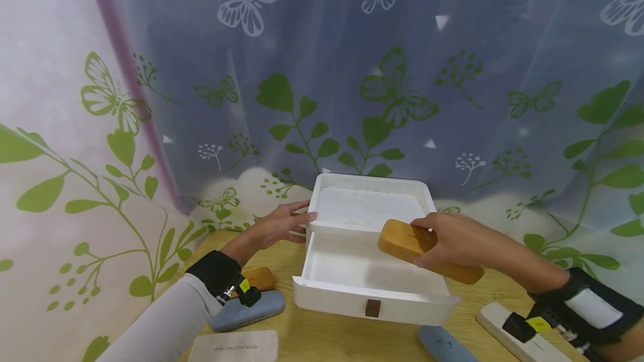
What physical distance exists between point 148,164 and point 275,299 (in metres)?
0.447

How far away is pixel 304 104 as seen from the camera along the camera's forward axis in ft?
1.726

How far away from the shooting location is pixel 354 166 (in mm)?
624

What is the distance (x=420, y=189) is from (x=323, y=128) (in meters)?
0.293

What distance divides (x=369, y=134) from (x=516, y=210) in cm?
40.0

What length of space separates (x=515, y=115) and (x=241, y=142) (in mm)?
573

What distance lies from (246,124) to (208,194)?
26.6 cm

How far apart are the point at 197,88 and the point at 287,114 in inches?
7.41

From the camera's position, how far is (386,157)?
0.599 m

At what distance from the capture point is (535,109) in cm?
46.5

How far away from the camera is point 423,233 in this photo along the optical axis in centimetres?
42.8

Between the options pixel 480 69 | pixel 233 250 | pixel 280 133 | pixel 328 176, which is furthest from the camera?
pixel 328 176

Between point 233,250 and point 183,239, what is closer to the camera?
point 233,250

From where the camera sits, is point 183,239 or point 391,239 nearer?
point 391,239

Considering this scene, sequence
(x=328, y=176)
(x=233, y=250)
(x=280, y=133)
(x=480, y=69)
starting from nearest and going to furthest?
(x=233, y=250), (x=480, y=69), (x=280, y=133), (x=328, y=176)

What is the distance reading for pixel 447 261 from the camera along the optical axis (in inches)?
13.51

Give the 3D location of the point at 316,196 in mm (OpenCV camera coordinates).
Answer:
(-12, 39, 568)

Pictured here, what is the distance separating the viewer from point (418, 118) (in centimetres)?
52.9

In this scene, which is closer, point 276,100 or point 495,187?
point 276,100

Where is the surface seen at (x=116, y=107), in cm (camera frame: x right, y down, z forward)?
(-39.4, -15.6, 48.5)

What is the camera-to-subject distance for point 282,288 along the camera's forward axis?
2.028 ft

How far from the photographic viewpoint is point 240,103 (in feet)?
1.763

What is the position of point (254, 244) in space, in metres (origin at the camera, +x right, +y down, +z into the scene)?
(-0.117, 0.123, 0.440)
